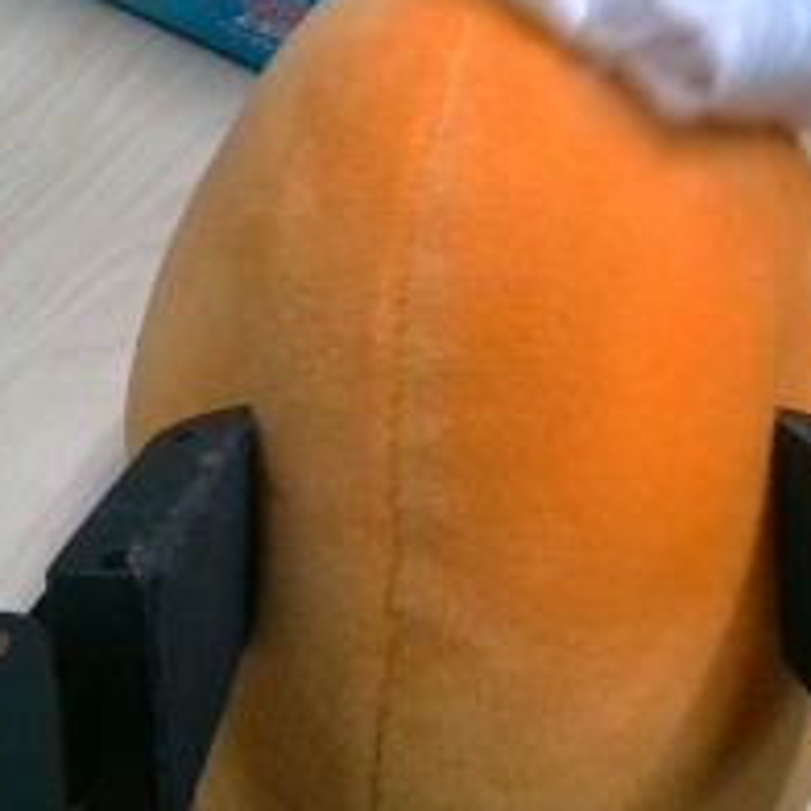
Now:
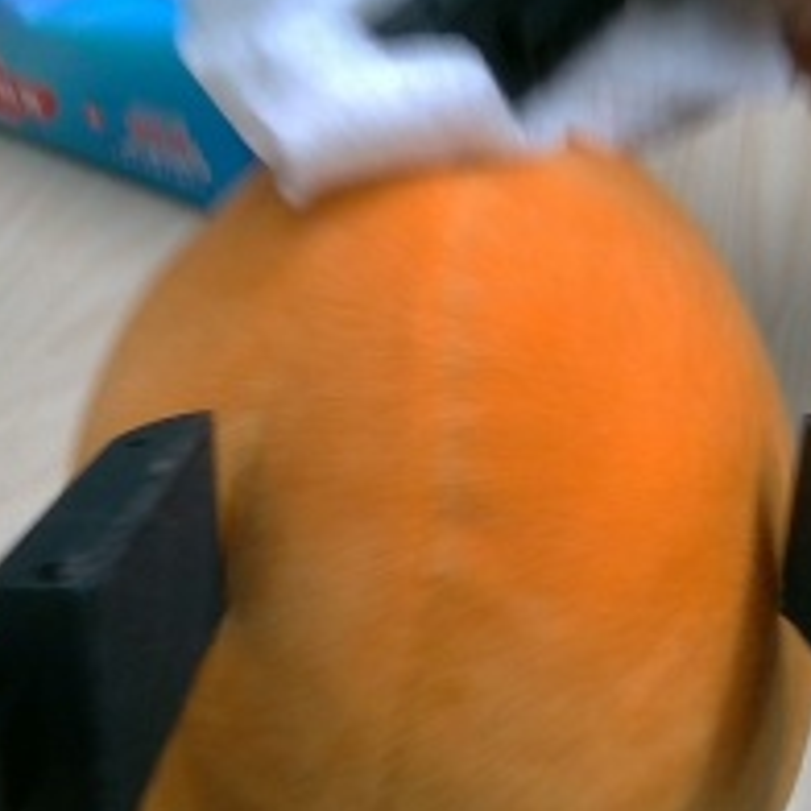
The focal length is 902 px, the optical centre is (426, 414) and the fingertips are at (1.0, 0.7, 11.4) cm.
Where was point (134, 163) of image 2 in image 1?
[240, 43]
